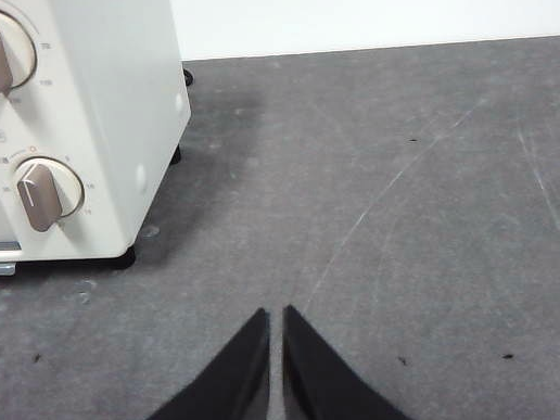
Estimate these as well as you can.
The picture puts the surface at (32, 340) at a depth of 27.7 cm.
Along the camera's viewing axis, the surface at (517, 119) is 46.5 cm out.
The camera depth at the surface at (149, 394) is 24.3 cm.
Seen from the camera, the surface at (344, 79) lies at a depth of 58.5 cm.
Between the surface at (39, 78) and the surface at (377, 333), the one that lies farther from the camera is the surface at (377, 333).
From the viewpoint of this photo, the surface at (24, 186) is 24.2 cm away.
Between the surface at (39, 78) and the surface at (32, 340), the distance is 14.6 cm.
The estimated distance from the surface at (149, 394) to the surface at (517, 119) is 40.3 cm.
